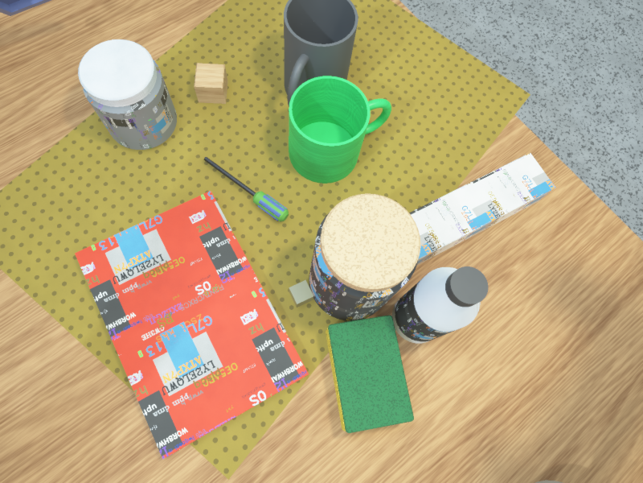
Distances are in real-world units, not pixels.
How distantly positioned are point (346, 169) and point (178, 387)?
291 millimetres

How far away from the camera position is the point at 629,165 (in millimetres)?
1313

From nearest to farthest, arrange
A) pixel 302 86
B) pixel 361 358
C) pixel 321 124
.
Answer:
pixel 361 358 → pixel 302 86 → pixel 321 124

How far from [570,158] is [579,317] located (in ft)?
3.085

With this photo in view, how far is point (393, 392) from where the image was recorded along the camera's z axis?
44.6cm

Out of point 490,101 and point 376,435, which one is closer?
point 376,435

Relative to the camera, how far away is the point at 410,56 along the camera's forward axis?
24.41 inches

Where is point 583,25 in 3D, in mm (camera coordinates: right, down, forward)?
(826, -680, 1467)

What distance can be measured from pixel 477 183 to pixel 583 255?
0.518ft

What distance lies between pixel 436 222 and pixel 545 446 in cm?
25.3

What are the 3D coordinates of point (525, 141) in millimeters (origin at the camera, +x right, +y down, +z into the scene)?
(258, -127, 591)

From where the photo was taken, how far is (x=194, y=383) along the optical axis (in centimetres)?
45.8

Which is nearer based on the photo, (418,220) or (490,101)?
(418,220)

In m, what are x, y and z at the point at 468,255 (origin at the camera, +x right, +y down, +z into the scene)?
(0.170, 0.016, 0.536)

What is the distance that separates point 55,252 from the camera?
0.503 meters

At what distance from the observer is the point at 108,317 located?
1.549 ft

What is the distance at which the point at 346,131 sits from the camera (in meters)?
0.572

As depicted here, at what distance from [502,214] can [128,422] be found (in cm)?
44.2

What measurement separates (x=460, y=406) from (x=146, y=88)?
45.6cm

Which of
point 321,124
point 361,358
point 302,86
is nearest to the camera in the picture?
point 361,358

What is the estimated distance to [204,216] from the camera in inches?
20.22

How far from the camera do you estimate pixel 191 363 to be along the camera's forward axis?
46.4cm

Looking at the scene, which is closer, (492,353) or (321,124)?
(492,353)
